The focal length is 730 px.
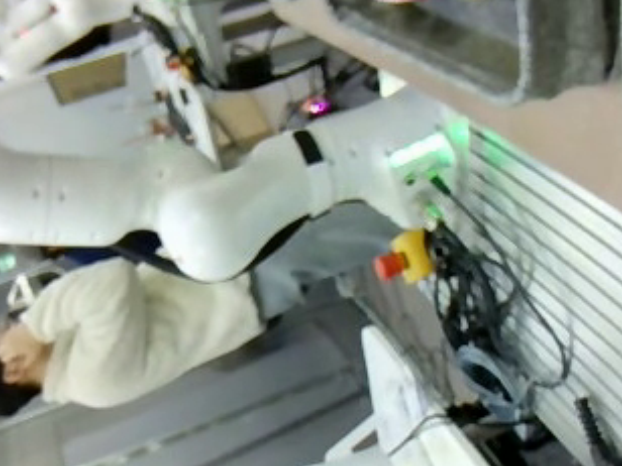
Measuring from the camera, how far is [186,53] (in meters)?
2.48

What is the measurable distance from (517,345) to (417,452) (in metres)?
0.32

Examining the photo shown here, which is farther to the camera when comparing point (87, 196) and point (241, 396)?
point (241, 396)

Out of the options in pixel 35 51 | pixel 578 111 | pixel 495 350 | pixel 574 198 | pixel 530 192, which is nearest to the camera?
pixel 578 111

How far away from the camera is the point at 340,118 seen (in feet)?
3.19

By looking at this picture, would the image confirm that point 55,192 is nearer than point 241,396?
Yes

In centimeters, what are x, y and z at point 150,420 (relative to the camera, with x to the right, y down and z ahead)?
(-87.1, 100.2, 382.1)

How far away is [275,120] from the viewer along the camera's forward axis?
310.2 centimetres

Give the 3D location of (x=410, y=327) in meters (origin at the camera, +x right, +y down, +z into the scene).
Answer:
(0.179, 0.168, 1.303)

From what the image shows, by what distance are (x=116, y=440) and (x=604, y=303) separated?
341.9 cm

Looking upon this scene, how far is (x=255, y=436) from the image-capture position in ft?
12.39

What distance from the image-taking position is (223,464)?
3644 mm

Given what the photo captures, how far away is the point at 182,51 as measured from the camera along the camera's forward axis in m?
2.49

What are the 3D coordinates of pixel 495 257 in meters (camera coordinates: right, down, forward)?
(0.243, 0.029, 0.952)

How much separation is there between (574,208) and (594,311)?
121mm

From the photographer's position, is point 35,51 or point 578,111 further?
point 35,51

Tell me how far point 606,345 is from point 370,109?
438 millimetres

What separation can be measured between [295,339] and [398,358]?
312.5 cm

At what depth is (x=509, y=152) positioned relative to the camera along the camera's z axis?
0.83 m

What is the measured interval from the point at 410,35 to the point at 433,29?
2.5cm

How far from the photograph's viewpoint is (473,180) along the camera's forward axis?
0.95 meters

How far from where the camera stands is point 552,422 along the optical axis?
94.7 centimetres

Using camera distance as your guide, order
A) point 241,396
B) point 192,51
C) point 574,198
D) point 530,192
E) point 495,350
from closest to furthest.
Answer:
point 574,198 → point 530,192 → point 495,350 → point 192,51 → point 241,396
